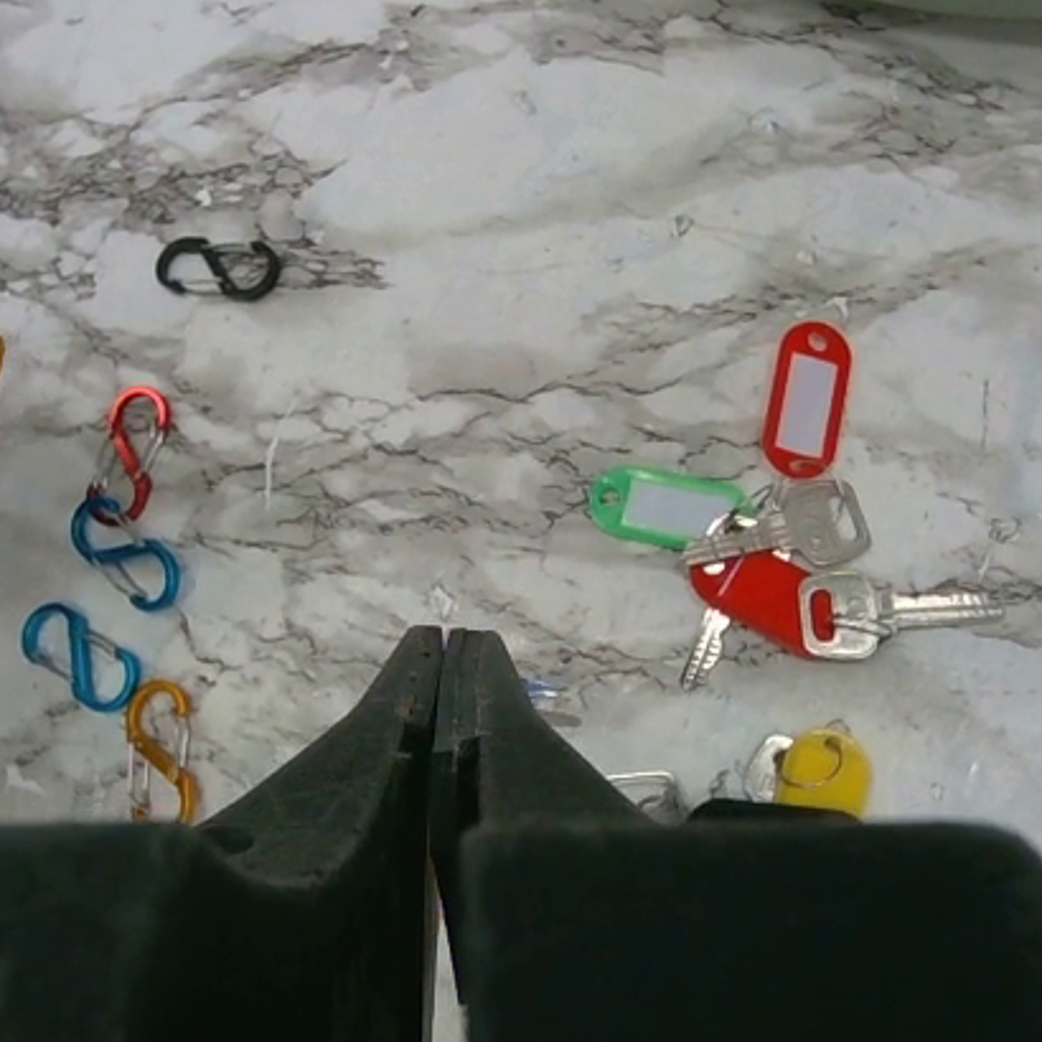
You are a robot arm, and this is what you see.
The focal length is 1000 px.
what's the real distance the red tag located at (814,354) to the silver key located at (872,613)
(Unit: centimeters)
7.9
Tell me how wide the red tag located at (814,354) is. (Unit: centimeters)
2.1
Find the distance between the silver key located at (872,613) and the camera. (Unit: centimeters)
27.1
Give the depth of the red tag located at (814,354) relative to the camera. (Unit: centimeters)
29.6
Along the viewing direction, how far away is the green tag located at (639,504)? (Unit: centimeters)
30.1
